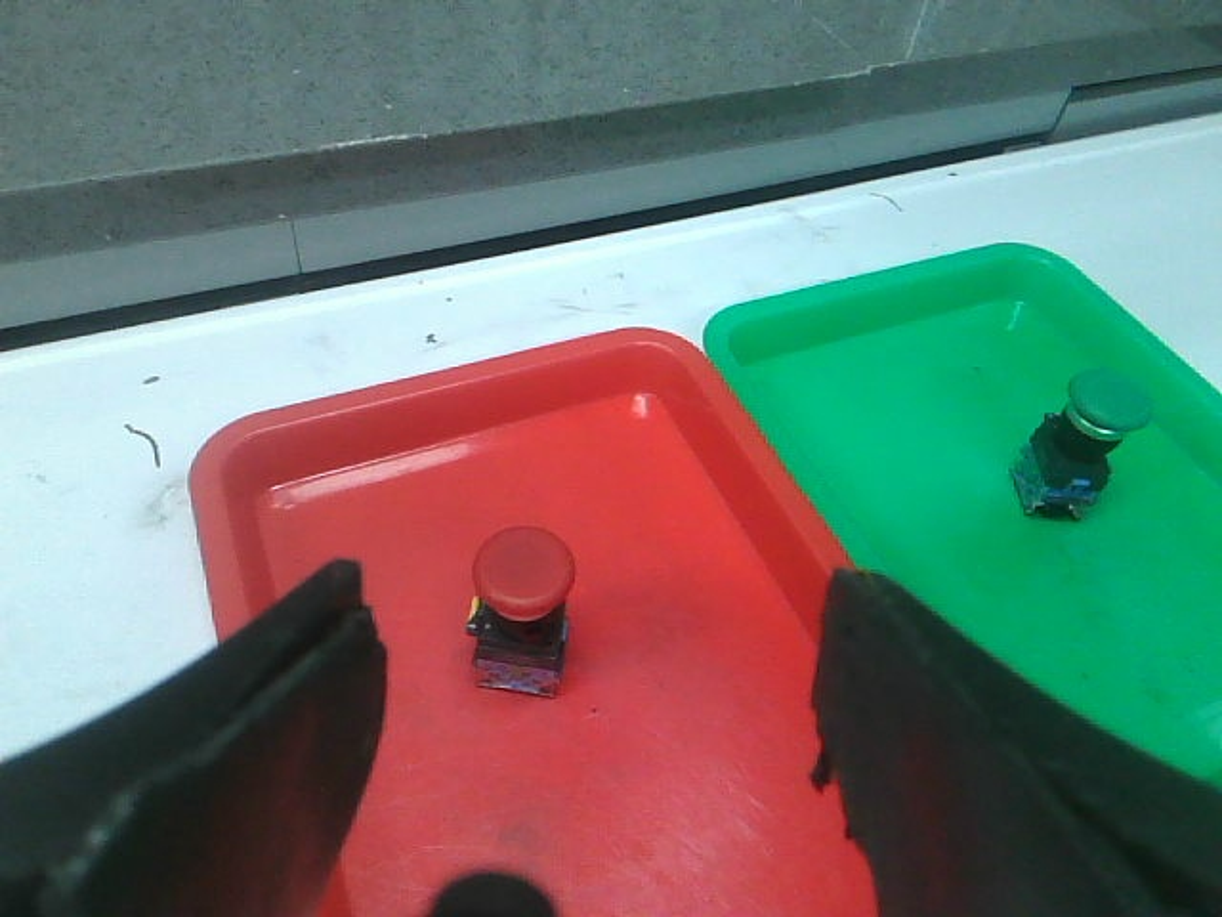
<question>Loading items starting from the right side of the image, is the green button seen at column 1114, row 405 loaded before or after the red cap seen at column 524, row 568?</question>
<answer>before</answer>
<question>If the gripper were lined up over the green button seen at column 1114, row 405 but meant to reach the red cap seen at column 524, row 568, which way should it shift in the image, right or left?</question>
<answer>left</answer>
